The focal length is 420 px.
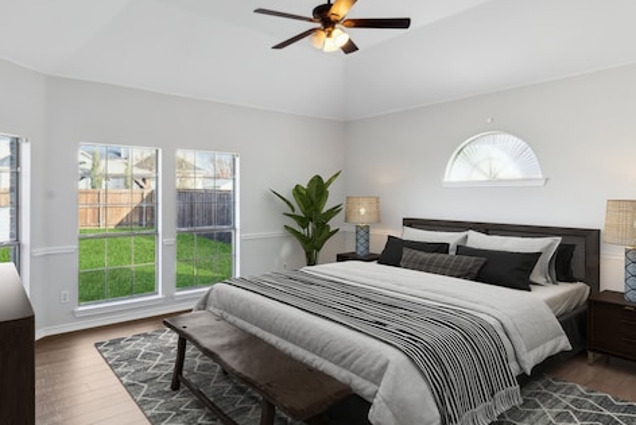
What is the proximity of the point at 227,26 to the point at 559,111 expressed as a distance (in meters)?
3.50

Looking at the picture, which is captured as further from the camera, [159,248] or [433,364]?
[159,248]

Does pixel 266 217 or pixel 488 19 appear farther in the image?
pixel 266 217

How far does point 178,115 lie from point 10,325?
12.5ft

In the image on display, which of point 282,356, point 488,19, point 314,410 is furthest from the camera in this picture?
point 488,19

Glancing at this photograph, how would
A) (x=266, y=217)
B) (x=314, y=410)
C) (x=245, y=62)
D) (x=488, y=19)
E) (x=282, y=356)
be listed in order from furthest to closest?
(x=266, y=217) > (x=245, y=62) > (x=488, y=19) > (x=282, y=356) > (x=314, y=410)

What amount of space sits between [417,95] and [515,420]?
12.5ft

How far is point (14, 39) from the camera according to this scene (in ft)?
11.1

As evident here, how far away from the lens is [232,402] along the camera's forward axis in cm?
293

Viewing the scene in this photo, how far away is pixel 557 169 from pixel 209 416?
395 centimetres

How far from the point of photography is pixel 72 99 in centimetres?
417

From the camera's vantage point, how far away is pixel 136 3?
3564mm

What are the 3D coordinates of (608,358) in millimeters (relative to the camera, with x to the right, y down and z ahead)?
(2488, 1243, 3694)

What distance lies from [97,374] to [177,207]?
215cm

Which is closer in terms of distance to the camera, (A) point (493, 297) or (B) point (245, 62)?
(A) point (493, 297)

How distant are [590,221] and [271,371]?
348 cm

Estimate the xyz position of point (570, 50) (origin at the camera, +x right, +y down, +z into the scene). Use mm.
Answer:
(2347, -1509, 3876)

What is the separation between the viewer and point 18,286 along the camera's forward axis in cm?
212

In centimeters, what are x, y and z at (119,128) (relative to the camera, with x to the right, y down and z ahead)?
(-220, -93, 450)

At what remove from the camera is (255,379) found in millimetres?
2291

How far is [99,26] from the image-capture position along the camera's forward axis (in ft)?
12.0

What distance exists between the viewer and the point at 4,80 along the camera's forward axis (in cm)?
358

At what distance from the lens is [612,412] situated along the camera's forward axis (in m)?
2.85
